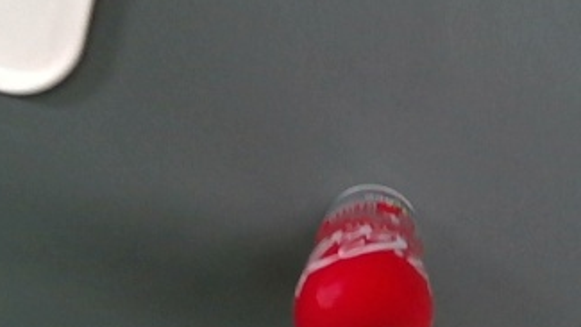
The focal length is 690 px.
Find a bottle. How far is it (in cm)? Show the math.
Pixel: (363, 299)
Endpoints: (295, 326), (429, 326)
Apparent size = 429 − 295 = 134 px
True size ≈ 4.7 cm
Depth = focal length × true size / apparent size = 690 × 4.7 / 134 = 24.2 cm
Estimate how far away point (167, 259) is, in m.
0.363
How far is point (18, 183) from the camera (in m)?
0.351
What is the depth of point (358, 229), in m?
0.277
